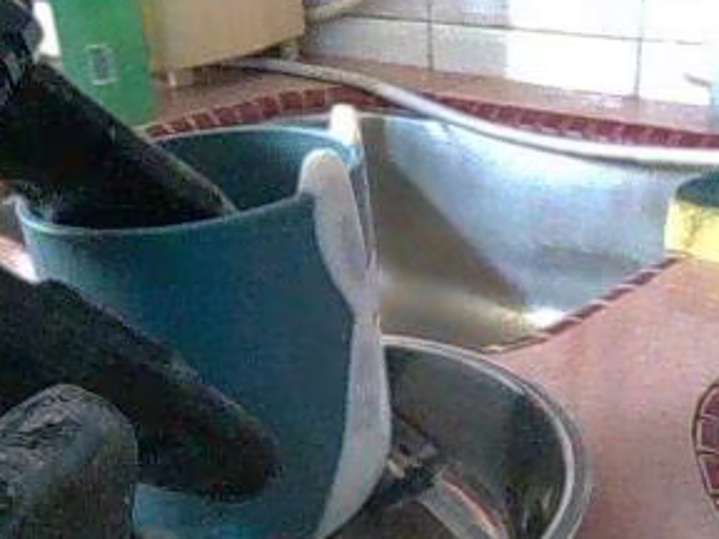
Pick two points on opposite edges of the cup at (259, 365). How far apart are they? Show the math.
Real size ~ 10.9 cm
Endpoints: (172, 137), (325, 536)
Apparent size = sqrt((325 - 172)**2 + (536 - 137)**2) = 427 px
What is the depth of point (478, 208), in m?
0.700
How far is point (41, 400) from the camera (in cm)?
9.5
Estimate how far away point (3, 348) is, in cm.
16.3
